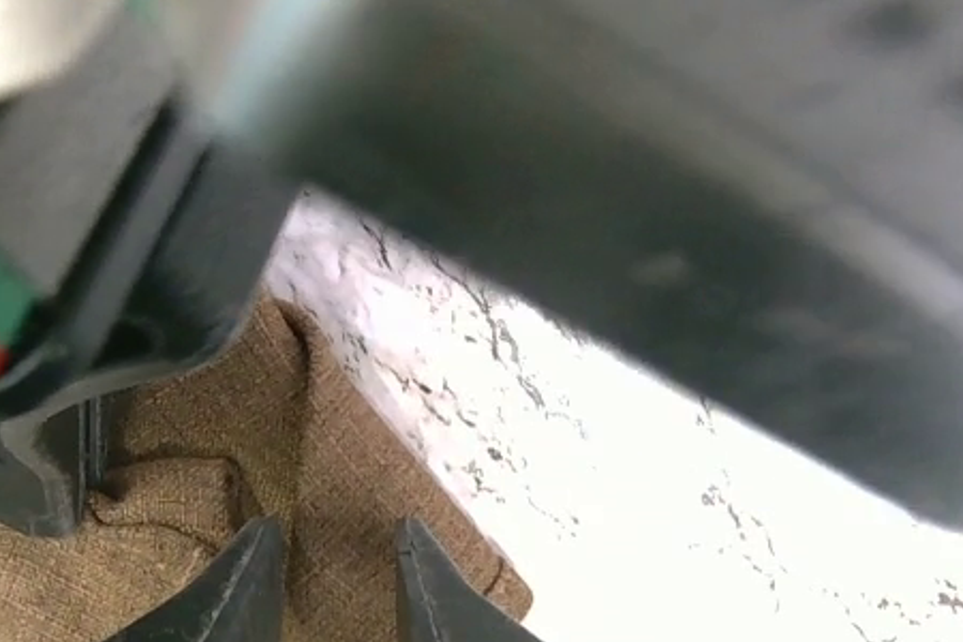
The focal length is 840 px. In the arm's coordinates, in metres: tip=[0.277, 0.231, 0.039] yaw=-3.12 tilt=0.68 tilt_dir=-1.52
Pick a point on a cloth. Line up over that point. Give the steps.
Cloth: pixel (257, 433)
Going straight down, the gripper lands at: (338, 520)
Gap right in the picture ≈ -0.015 m
Gap up in the picture ≈ 0.016 m
Picture right, in the arm's axes = (cos(yaw), sin(yaw)) = (cos(-3.12), sin(-3.12)) = (-1.000, -0.022)
Picture up, in the arm's axes = (-sin(yaw), cos(yaw)) = (0.022, -1.000)
Move = gap right × picture right + gap up × picture up = -0.015 × (-1.000, -0.022) + 0.016 × (0.022, -1.000) = (0.015, -0.016) m
Target = tip + move = (0.277, 0.231) + (0.015, -0.016) = (0.292, 0.215) m
Distance to move = √(0.015² + (-0.016)²) = 0.022 m
Lined up before moving (within 0.02 m)? 0.022 ≥ 0.02, so no
